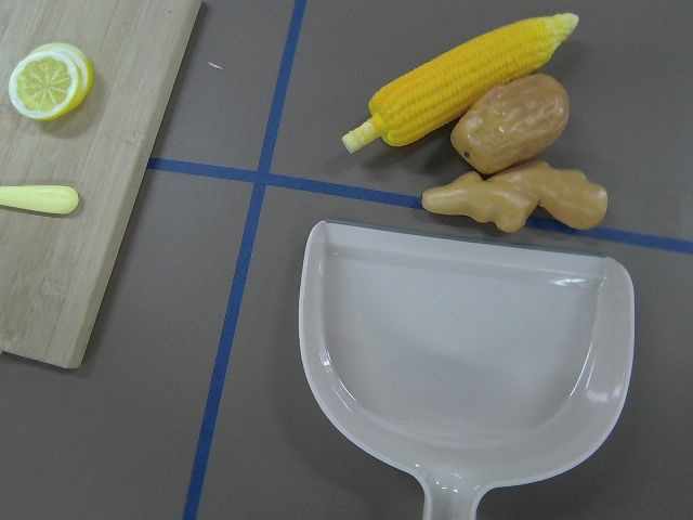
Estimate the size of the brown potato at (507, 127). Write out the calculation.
Actual span: about 8.5 cm
Endpoints: (465, 160), (561, 86)
Span in the image = sqrt((561 - 465)^2 + (160 - 86)^2) = 121 px
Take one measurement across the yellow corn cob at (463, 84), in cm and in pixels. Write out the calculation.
Actual span: about 4.2 cm
Endpoints: (445, 52), (473, 102)
Span in the image = sqrt((473 - 445)^2 + (102 - 52)^2) = 57 px
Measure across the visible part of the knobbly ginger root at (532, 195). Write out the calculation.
Actual span: about 13.0 cm
Endpoints: (422, 201), (605, 192)
Span in the image = sqrt((605 - 422)^2 + (201 - 192)^2) = 183 px
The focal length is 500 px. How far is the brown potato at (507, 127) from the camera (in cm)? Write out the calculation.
Depth = focal length * actual span / span in the image = 500 * 8.5 / 121 = 35.1 cm
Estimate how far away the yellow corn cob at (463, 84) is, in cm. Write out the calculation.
Depth = focal length * actual span / span in the image = 500 * 4.2 / 57 = 36.8 cm
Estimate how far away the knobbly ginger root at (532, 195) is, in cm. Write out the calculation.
Depth = focal length * actual span / span in the image = 500 * 13.0 / 183 = 35.5 cm
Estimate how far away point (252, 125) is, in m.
0.425
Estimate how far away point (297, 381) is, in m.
0.387
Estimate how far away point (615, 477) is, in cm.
35.5
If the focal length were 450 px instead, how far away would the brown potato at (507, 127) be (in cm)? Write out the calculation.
Depth = focal length * actual span / span in the image = 450 * 8.5 / 121 = 31.6 cm
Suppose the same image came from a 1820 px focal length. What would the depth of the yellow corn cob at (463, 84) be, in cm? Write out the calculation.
Depth = focal length * actual span / span in the image = 1820 * 4.2 / 57 = 134.1 cm
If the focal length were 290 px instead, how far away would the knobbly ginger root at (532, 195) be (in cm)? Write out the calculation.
Depth = focal length * actual span / span in the image = 290 * 13.0 / 183 = 20.6 cm
